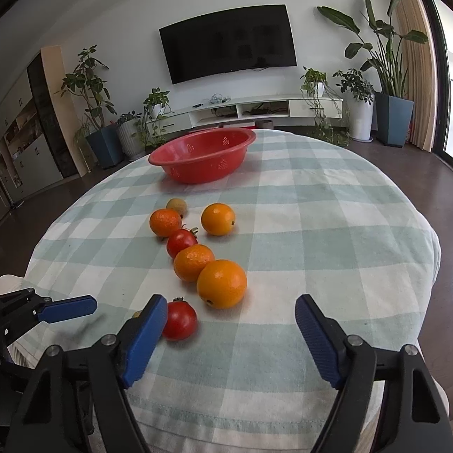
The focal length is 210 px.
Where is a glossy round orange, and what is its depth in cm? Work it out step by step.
Pixel: (222, 282)
Edges: (213, 307), (230, 260)
Apparent span = sqrt((230 - 213)^2 + (307 - 260)^2) = 50 px
Real span ≈ 3.9 cm
Distance = focal length * real span / apparent span = 210 * 3.9 / 50 = 16.4 cm
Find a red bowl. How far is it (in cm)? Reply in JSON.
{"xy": [205, 156], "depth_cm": 28.2}
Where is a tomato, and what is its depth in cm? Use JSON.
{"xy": [181, 323], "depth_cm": 14.3}
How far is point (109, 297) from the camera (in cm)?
19.7
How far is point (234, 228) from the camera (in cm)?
24.7
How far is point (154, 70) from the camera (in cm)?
171.9
